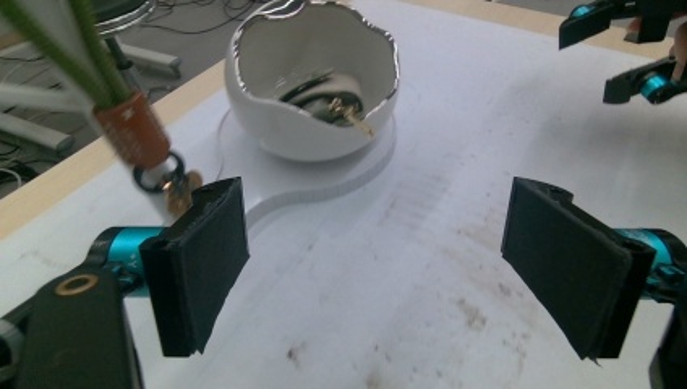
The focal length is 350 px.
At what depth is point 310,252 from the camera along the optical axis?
260 mm

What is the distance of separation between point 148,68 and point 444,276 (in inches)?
71.70

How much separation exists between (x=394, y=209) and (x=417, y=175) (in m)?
0.043

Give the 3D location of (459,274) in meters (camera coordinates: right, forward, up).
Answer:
(0.080, 0.244, -0.056)

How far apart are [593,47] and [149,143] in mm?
505

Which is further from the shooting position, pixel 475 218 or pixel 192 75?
pixel 192 75

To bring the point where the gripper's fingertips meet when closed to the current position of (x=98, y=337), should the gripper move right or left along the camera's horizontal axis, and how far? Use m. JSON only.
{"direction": "left", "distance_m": 0.046}

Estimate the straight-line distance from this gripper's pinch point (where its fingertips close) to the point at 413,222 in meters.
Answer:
0.167

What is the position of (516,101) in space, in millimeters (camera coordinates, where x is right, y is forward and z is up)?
(181, 368, 98)

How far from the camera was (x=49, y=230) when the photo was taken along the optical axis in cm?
28.0

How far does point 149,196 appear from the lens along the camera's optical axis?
201 mm

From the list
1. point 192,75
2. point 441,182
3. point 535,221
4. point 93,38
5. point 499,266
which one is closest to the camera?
point 535,221

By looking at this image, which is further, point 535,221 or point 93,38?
point 93,38

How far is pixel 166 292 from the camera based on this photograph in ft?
0.231

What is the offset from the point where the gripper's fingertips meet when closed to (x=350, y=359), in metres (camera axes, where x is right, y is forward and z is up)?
(-0.005, 0.098, -0.092)

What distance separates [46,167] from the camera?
1250mm

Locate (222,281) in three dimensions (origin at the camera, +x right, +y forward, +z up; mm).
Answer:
(-31, 89, -22)

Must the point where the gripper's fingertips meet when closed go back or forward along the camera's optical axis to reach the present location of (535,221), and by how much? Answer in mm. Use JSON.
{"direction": "back", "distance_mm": 21}

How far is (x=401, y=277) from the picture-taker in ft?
0.802

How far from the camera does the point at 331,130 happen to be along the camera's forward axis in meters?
0.241

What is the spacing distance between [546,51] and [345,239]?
0.364 metres

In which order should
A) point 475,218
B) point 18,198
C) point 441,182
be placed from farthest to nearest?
point 18,198
point 441,182
point 475,218

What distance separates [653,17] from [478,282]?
0.820 feet

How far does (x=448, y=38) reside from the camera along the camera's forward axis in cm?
45.8

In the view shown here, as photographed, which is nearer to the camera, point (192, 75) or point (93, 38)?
point (93, 38)

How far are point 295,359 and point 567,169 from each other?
271mm

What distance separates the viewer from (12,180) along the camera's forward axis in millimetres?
1214
